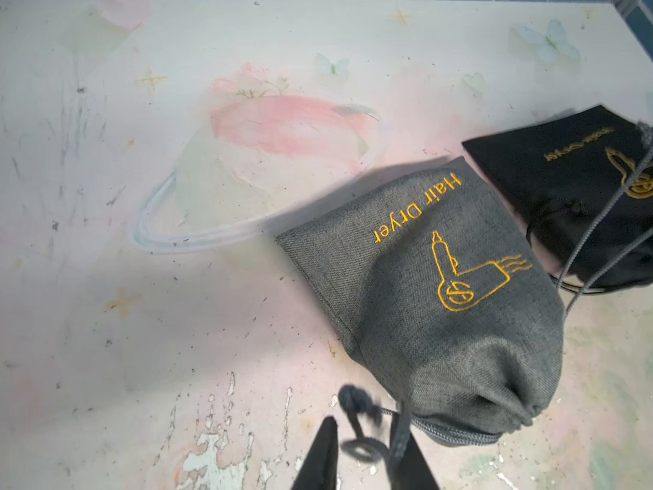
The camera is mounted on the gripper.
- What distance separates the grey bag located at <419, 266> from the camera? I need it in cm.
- Maybe 20.4cm.
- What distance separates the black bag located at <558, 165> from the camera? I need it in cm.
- Maybe 28.5cm.
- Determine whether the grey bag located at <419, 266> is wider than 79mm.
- Yes.
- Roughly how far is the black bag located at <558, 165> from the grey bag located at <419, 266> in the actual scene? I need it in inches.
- They're about 8.1in apart.
